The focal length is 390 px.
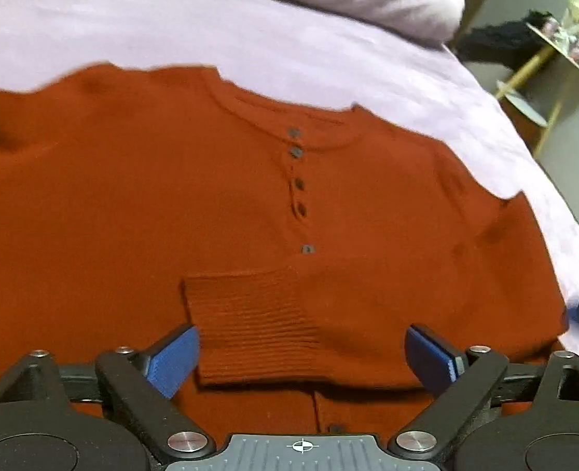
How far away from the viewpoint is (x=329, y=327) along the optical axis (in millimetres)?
232

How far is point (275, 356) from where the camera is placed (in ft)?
0.677

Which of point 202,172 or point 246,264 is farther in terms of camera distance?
point 202,172

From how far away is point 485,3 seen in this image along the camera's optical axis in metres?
2.452

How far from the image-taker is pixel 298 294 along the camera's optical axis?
0.799 feet

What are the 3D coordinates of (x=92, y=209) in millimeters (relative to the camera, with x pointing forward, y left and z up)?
(226, 126, 17)

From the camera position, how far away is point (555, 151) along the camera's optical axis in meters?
1.825

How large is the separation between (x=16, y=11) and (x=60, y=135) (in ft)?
1.068

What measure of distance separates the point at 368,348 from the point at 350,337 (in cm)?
1.4

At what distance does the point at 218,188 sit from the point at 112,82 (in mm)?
151

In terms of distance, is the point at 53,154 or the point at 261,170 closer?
the point at 53,154

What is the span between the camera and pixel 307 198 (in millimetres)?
313

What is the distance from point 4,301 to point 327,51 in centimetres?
54.5

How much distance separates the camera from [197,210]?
25.8 centimetres

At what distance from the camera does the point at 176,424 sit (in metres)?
0.067

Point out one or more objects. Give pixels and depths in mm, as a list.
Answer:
- lilac bed sheet (41, 22): 366 mm
- rust-orange buttoned sweater (103, 214): 227 mm
- side table (554, 48): 1544 mm
- ribbed cuff (253, 328): 215 mm

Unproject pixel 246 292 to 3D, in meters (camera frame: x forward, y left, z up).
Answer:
(0.231, 0.026, -0.034)

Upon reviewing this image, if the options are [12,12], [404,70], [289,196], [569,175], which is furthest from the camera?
[569,175]
